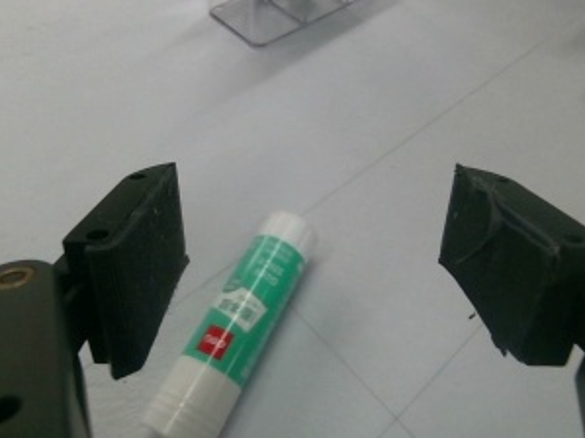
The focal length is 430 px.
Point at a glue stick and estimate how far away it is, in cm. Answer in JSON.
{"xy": [188, 409], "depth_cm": 13.8}
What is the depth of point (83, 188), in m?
0.21
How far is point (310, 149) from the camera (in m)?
0.23
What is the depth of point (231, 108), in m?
0.25
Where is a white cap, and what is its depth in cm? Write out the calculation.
Pixel: (286, 227)
Endpoints: (267, 217), (314, 245)
Size in the image = √((314 − 267)² + (245 − 217)²) = 55 px
Actual size ≈ 2.3 cm
Distance = focal length × actual size ÷ size in the image = 430 × 2.3 ÷ 55 = 18.0 cm
